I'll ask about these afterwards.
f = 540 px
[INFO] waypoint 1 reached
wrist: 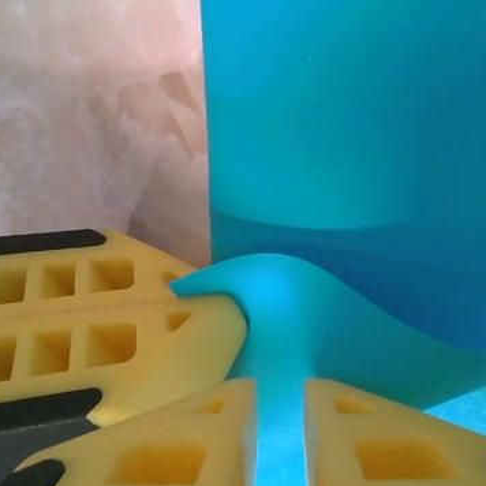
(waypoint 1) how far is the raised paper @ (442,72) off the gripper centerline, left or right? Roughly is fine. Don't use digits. twenty-six millimetres to the right
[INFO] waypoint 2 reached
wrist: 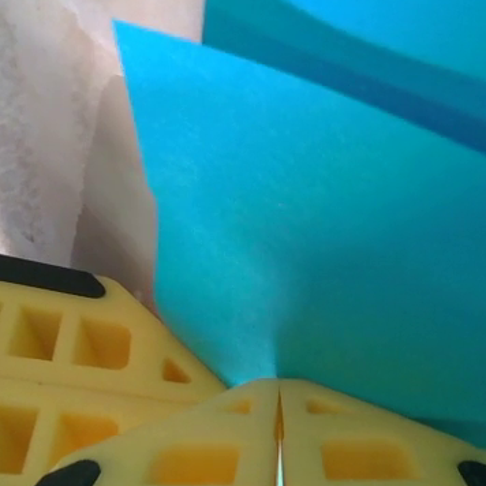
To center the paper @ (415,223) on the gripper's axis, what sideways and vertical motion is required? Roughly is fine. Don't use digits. fifteen millimetres to the right; forty-three millimetres up
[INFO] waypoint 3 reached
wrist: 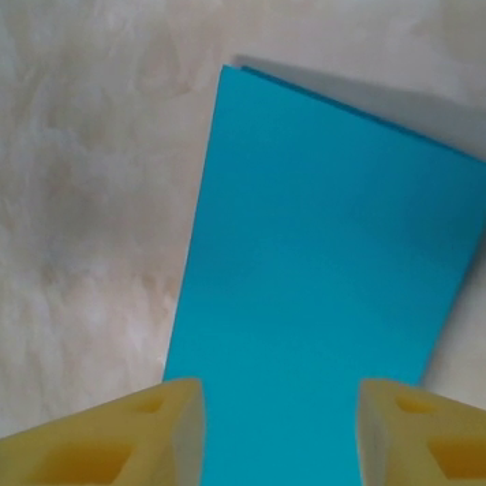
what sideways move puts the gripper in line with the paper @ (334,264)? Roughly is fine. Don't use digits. fourteen millimetres to the right
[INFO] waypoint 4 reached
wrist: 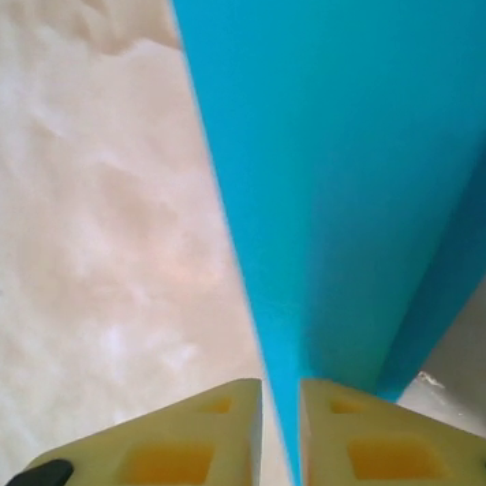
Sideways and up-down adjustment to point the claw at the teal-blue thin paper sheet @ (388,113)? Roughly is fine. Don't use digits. nineteen millimetres to the right; forty-five millimetres up
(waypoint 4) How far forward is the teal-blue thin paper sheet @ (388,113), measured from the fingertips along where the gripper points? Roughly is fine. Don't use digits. twenty-four millimetres
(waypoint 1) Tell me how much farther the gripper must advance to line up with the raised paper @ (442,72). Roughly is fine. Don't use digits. nineteen millimetres
